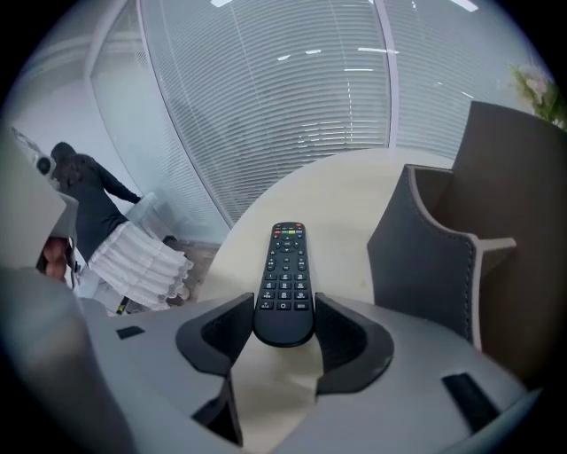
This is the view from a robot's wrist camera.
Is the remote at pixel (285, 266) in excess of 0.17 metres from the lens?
nope
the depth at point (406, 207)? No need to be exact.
0.08 metres
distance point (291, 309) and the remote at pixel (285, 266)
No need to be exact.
0.04 metres
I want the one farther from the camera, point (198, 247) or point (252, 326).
point (198, 247)
